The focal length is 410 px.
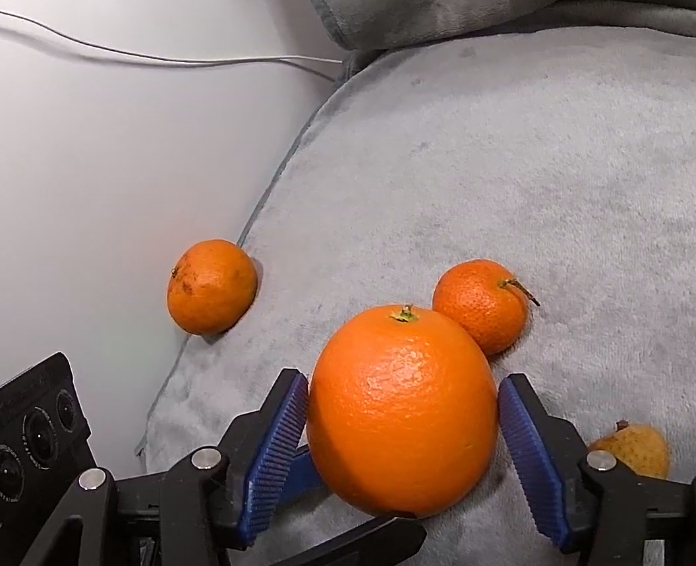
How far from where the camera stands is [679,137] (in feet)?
0.394

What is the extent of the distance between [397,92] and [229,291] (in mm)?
189

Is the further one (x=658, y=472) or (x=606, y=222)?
(x=606, y=222)

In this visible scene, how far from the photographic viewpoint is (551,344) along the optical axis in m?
0.132

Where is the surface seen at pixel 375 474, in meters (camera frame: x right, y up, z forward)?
(0.006, -0.053, 0.103)

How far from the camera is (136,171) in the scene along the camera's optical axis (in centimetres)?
29.1

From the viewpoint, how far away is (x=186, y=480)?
71 millimetres

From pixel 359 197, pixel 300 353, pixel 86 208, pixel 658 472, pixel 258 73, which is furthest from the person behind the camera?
pixel 258 73

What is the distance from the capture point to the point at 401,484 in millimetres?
101

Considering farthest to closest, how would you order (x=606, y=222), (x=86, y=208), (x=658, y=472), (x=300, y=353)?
(x=86, y=208) > (x=300, y=353) > (x=606, y=222) > (x=658, y=472)

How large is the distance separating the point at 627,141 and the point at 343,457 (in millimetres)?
168

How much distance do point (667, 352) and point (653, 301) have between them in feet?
0.064

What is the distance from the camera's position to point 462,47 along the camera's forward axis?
0.251m

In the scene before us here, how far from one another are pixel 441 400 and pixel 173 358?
1.026ft

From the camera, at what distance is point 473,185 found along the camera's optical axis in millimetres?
191

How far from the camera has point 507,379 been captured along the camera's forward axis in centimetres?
10.7

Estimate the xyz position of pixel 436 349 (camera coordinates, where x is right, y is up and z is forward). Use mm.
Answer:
(24, -18, 108)

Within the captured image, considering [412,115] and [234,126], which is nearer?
[412,115]

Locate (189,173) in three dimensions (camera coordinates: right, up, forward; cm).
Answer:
(-13.6, 9.1, 31.7)

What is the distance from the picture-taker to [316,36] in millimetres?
336

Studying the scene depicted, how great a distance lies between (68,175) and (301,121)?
216 mm

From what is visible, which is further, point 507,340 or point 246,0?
point 246,0

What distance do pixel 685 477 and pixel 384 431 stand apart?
9.5 centimetres
